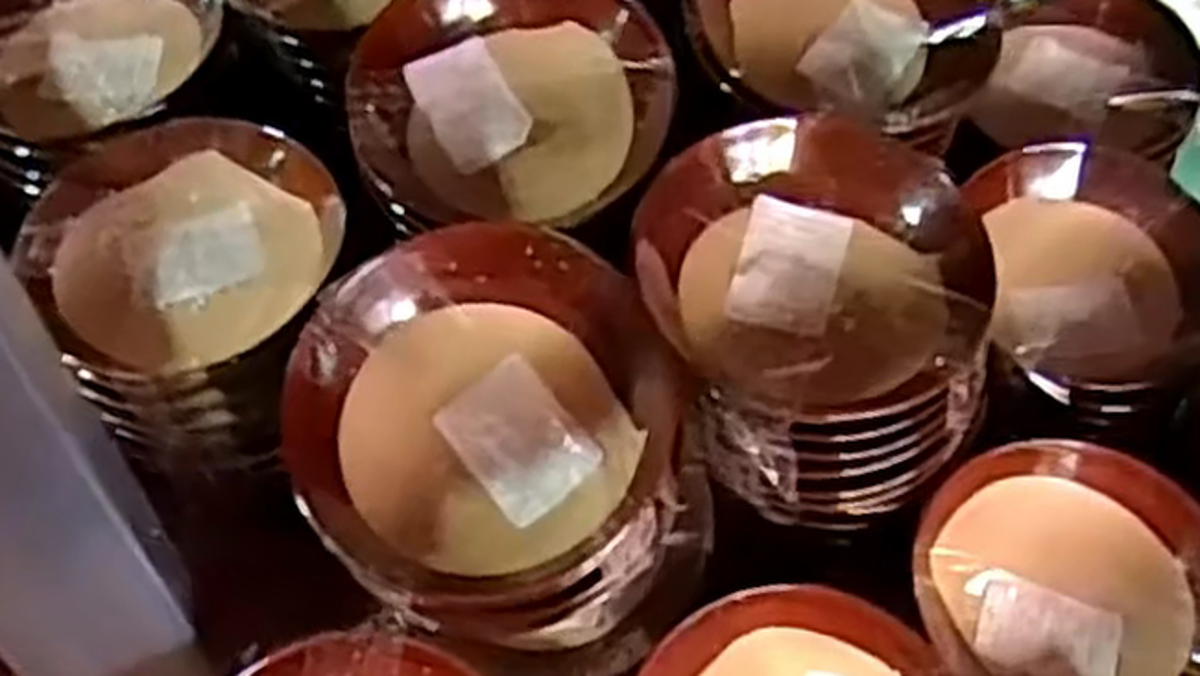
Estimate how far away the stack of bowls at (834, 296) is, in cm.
62.5
